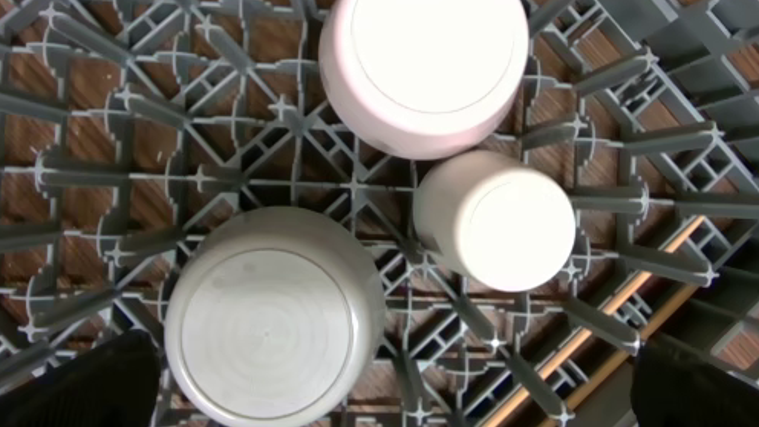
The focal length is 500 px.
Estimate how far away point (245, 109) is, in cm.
31.7
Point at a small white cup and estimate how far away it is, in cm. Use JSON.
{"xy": [493, 210], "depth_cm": 22.3}
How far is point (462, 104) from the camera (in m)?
0.24
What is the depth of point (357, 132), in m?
0.28
